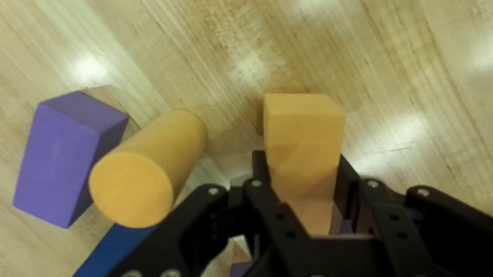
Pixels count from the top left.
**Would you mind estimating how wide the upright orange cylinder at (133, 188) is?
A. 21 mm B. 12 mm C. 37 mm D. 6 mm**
C. 37 mm

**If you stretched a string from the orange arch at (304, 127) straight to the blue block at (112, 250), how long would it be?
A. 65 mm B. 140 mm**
B. 140 mm

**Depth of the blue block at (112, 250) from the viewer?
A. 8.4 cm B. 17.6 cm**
B. 17.6 cm

